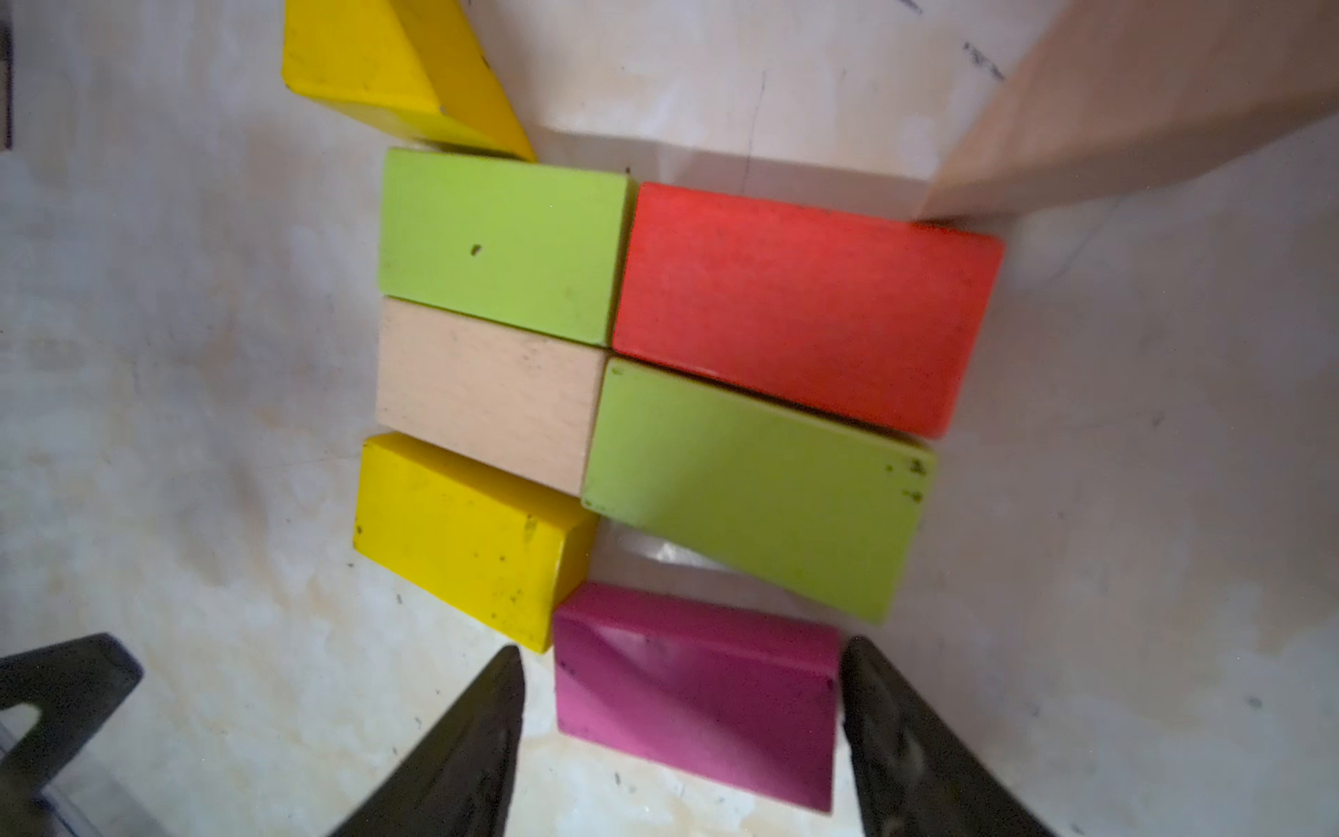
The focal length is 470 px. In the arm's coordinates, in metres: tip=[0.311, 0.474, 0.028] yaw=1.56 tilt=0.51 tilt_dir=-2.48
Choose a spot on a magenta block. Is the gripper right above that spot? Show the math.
Magenta block: pixel (699, 687)
Spot straight below the gripper: (676, 678)
Error right in the picture ≈ 0.005 m
Error up in the picture ≈ -0.001 m
Picture right, in the arm's axes = (cos(yaw), sin(yaw)) = (cos(1.56), sin(1.56)) = (0.011, 1.000)
Picture up, in the arm's axes = (-sin(yaw), cos(yaw)) = (-1.000, 0.011)
Move = error right × picture right + error up × picture up = 0.005 × (0.011, 1.000) + (-0.001) × (-1.000, 0.011) = (0.001, 0.005) m
Target = tip + move = (0.311, 0.474) + (0.001, 0.005) = (0.312, 0.479) m
Distance to move = √(0.001² + 0.005²) = 0.005 m
Lined up (within 0.02 m)? 0.005 < 0.02, so yes
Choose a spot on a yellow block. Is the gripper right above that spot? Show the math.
Yellow block: pixel (462, 527)
Spot straight below the gripper: (676, 678)
Error right in the picture ≈ -0.052 m
Error up in the picture ≈ 0.023 m
Picture right, in the arm's axes = (cos(yaw), sin(yaw)) = (cos(1.56), sin(1.56)) = (0.011, 1.000)
Picture up, in the arm's axes = (-sin(yaw), cos(yaw)) = (-1.000, 0.011)
Move = error right × picture right + error up × picture up = -0.052 × (0.011, 1.000) + 0.023 × (-1.000, 0.011) = (-0.024, -0.052) m
Target = tip + move = (0.311, 0.474) + (-0.024, -0.052) = (0.287, 0.422) m
Distance to move = √((-0.024)² + (-0.052)²) = 0.057 m
Lined up (within 0.02 m)? 0.057 ≥ 0.02, so no
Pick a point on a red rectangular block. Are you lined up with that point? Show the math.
Red rectangular block: pixel (825, 309)
Spot straight below the gripper: (676, 678)
Error right in the picture ≈ 0.027 m
Error up in the picture ≈ 0.067 m
Picture right, in the arm's axes = (cos(yaw), sin(yaw)) = (cos(1.56), sin(1.56)) = (0.011, 1.000)
Picture up, in the arm's axes = (-sin(yaw), cos(yaw)) = (-1.000, 0.011)
Move = error right × picture right + error up × picture up = 0.027 × (0.011, 1.000) + 0.067 × (-1.000, 0.011) = (-0.067, 0.028) m
Target = tip + move = (0.311, 0.474) + (-0.067, 0.028) = (0.244, 0.502) m
Distance to move = √((-0.067)² + 0.028²) = 0.073 m
Lined up (within 0.02 m)? 0.073 ≥ 0.02, so no
